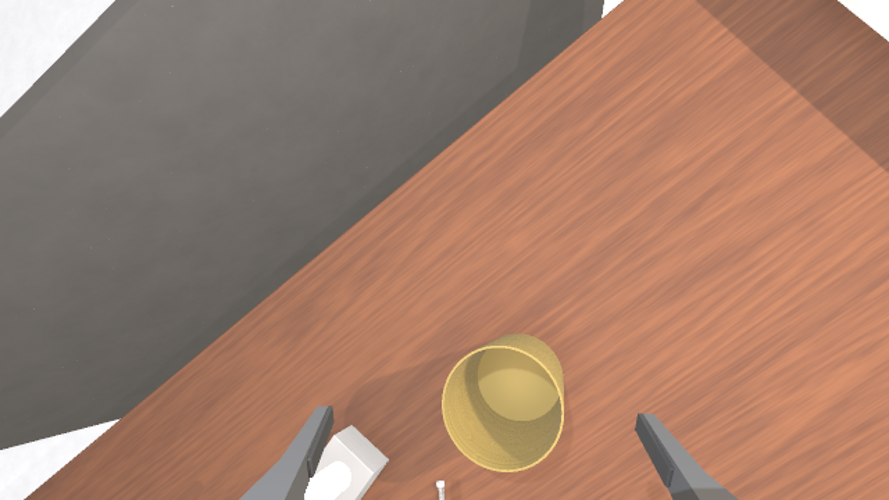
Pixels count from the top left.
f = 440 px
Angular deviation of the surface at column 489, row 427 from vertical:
0 degrees
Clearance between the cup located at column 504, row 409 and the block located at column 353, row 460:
5.3 in
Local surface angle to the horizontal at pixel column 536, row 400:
0 degrees
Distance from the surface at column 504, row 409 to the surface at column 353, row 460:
6.8 in
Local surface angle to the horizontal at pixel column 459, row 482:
0 degrees
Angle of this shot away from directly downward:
16 degrees
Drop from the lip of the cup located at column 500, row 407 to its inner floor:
5.7 in
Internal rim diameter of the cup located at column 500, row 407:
3.6 in
